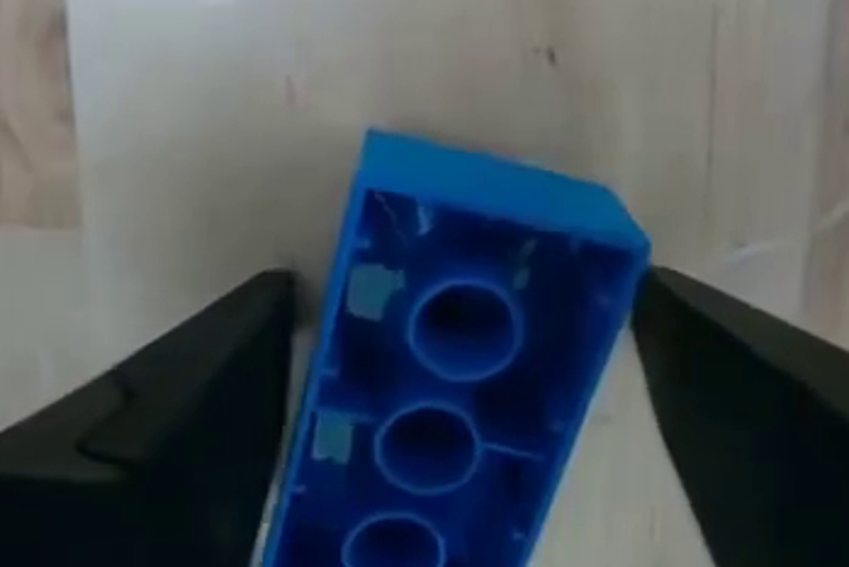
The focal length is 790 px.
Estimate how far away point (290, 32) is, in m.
0.095
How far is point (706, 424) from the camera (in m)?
0.087
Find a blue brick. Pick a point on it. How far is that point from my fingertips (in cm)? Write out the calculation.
Where the fingertips would meet: pixel (477, 308), depth: about 11.0 cm
Blue brick: pixel (458, 383), depth: about 8.7 cm
Forward = object depth - fingertip depth = 8.7 - 11.0 = -2.3 cm
Right of the fingertips: about -0.4 cm
Down from the fingertips: about 0.4 cm
Distance = sqrt(forward^2 + right^2 + down^2) = sqrt((-2.3)^2 + (-0.4)^2 + 0.4^2) = 2.4 cm
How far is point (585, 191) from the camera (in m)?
0.095
